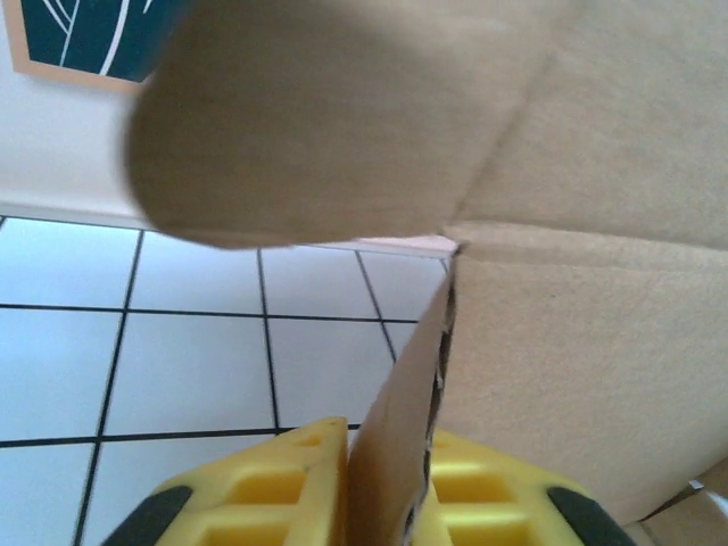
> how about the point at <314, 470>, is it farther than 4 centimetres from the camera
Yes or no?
Yes
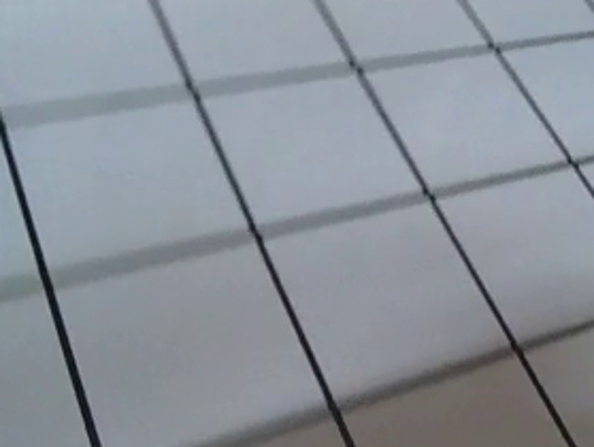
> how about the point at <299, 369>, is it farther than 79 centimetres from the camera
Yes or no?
No
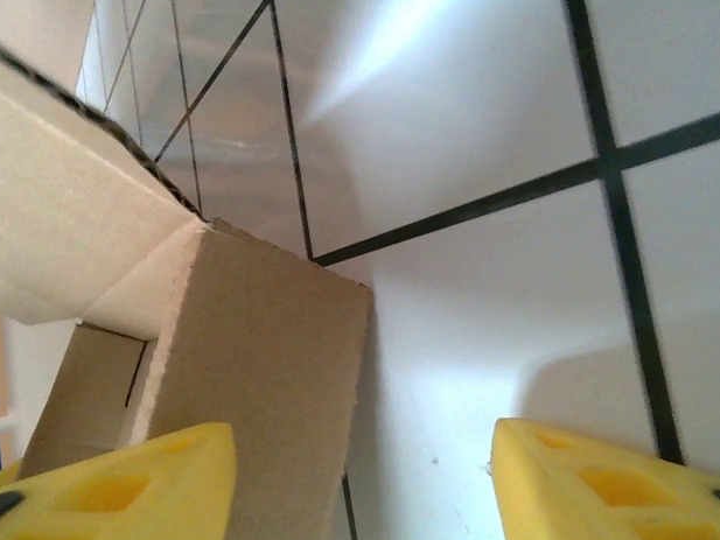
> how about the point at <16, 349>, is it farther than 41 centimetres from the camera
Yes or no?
Yes
